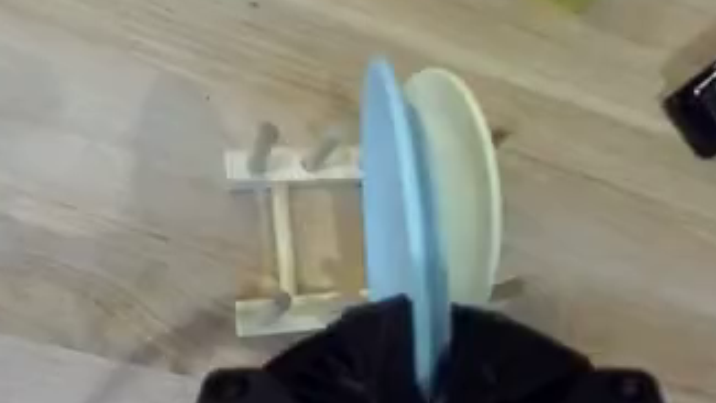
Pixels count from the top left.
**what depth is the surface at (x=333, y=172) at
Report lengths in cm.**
37.2 cm.

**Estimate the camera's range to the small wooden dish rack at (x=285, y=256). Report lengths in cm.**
36.8 cm.

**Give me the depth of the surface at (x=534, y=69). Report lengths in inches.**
16.7 in.

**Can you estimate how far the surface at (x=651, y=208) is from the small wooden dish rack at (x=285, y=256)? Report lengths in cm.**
19.7 cm.

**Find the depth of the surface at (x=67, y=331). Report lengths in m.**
0.351 m.

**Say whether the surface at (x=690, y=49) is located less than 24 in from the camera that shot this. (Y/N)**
Y.

